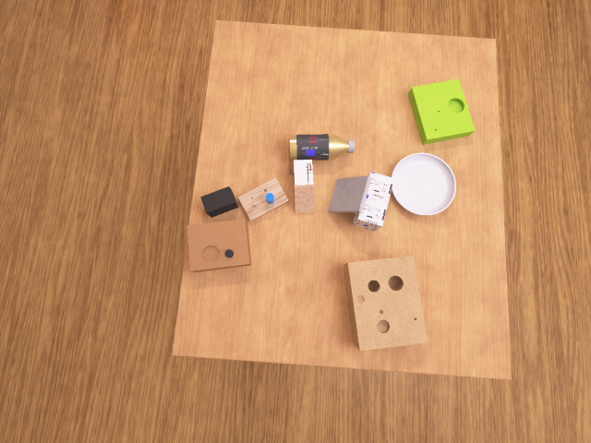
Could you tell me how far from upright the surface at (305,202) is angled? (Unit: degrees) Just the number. 45
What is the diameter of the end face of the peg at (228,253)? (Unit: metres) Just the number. 0.018
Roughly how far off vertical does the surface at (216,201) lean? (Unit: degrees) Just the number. 90
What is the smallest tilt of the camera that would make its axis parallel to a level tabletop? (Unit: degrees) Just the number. 79
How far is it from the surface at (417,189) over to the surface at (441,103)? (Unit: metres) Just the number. 0.220
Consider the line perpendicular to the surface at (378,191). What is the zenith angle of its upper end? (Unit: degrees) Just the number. 0
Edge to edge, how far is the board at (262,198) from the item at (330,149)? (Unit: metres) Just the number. 0.053
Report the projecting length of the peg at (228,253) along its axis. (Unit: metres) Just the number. 0.008
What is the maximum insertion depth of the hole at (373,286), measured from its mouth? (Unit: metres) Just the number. 0.034
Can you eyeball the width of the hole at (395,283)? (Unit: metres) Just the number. 0.032
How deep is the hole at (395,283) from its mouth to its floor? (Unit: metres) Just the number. 0.031
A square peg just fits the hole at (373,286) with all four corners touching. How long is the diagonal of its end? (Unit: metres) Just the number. 0.025
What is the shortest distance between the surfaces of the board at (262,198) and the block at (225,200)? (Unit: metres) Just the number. 0.007
